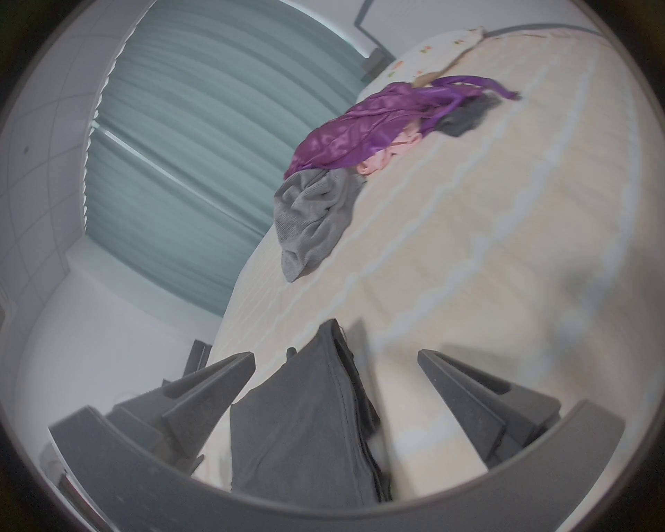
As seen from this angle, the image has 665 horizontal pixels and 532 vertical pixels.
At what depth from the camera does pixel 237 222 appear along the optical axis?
154.9cm

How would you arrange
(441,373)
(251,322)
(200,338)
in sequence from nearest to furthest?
(441,373)
(251,322)
(200,338)

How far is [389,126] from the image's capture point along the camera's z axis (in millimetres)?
251

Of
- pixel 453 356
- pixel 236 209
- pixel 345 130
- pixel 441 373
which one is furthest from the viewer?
pixel 236 209

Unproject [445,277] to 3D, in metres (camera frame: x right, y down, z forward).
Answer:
(0.084, 0.008, 0.119)

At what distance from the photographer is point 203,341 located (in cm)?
201.1

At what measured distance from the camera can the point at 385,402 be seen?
0.106 m

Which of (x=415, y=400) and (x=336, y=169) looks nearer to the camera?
(x=415, y=400)

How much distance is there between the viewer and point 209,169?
1208 mm

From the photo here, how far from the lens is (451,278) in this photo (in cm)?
11.5

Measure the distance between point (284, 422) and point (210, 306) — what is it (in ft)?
8.996

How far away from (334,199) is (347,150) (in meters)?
0.113

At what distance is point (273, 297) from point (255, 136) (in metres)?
1.364

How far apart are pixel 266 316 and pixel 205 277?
6.833 feet

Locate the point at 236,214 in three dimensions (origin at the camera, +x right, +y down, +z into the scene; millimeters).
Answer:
(-885, -476, 1500)

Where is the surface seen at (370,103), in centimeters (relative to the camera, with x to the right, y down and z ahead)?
(7.0, -29.7, 25.3)

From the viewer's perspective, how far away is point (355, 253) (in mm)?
228

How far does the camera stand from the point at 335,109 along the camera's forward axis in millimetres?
1084

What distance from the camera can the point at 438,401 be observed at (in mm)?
82

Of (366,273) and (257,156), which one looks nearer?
(366,273)

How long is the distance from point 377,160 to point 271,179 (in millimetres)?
1323

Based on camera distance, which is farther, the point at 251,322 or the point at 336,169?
the point at 251,322

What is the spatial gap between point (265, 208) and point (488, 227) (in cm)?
164.1
